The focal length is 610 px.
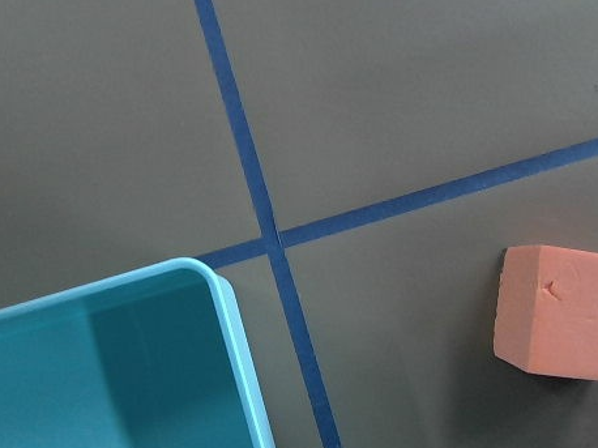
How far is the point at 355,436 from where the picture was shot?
1.110 ft

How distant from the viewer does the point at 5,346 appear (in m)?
0.341

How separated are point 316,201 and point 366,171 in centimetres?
3.3

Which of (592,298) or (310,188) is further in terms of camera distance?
(310,188)

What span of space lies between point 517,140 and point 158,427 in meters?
0.258

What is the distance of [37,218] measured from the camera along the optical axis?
347mm

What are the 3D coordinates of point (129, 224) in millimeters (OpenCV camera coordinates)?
(-94, 0, 346)

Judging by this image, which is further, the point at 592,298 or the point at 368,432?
the point at 368,432

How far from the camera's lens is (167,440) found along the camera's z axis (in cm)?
33.7

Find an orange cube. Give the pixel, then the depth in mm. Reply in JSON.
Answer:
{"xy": [582, 314], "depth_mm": 282}

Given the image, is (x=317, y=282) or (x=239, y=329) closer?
(x=239, y=329)

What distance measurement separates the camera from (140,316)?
13.40 inches

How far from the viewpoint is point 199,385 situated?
338 millimetres

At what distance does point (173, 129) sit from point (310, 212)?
0.090 m

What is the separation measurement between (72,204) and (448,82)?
0.736 ft

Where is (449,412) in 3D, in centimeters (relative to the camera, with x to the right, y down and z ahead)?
(8.5, 10.6, 33.8)

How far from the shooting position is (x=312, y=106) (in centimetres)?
34.8

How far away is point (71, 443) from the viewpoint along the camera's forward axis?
13.29 inches
